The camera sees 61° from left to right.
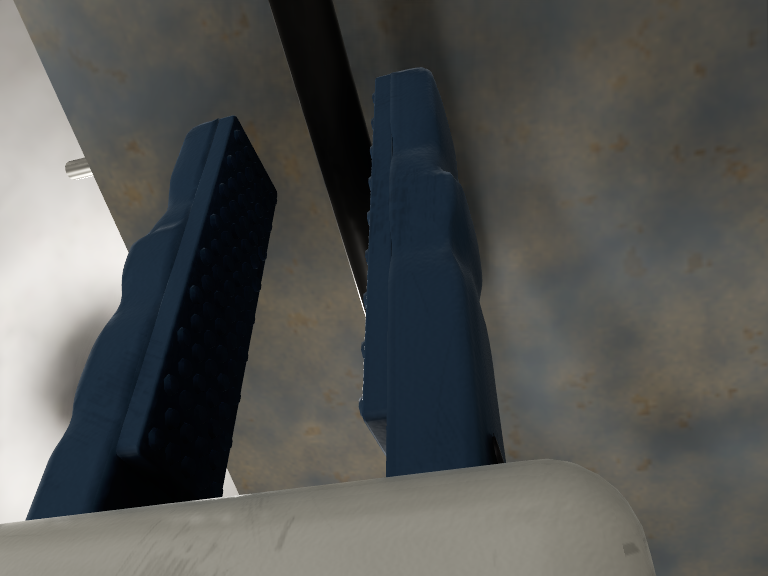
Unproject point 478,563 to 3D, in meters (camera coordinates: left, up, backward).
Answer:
(-0.007, -0.021, -0.050)

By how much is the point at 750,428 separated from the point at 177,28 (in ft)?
0.630

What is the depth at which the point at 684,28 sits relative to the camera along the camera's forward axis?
0.470 ft

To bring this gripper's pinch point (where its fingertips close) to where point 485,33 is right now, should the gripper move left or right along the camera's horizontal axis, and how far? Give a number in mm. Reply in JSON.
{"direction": "right", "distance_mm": 23}

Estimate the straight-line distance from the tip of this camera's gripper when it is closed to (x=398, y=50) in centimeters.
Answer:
3.5

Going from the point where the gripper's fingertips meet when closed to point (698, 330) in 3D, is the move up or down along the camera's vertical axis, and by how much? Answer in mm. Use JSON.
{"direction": "down", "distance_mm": 45}

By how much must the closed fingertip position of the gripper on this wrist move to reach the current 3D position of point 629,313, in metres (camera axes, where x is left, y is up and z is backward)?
(-0.067, -0.041, -0.044)

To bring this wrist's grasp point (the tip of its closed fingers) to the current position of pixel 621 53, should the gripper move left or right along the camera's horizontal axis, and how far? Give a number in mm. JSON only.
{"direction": "right", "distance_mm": 54}

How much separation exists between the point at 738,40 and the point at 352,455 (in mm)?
163

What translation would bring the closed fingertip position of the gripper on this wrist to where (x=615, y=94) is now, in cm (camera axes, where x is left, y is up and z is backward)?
(-5.4, 1.2, -2.0)

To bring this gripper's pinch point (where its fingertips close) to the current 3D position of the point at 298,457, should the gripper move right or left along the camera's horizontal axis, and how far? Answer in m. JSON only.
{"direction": "left", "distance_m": 0.031}

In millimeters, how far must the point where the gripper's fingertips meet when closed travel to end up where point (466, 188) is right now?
44

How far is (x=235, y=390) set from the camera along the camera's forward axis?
10.8 cm

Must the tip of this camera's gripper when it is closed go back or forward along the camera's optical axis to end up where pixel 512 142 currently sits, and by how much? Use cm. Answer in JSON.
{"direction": "forward", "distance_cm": 3.0}

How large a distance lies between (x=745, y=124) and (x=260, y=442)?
0.576ft

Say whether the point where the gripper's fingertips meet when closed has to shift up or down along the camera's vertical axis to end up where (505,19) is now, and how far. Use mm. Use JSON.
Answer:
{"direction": "up", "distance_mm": 29}

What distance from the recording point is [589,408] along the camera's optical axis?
19.3 cm

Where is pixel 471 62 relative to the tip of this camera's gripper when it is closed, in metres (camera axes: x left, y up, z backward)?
(-0.020, 0.021, -0.023)

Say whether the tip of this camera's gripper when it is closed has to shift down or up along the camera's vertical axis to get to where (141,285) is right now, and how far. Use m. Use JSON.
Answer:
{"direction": "down", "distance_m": 0.033}

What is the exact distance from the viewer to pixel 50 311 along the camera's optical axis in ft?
5.901
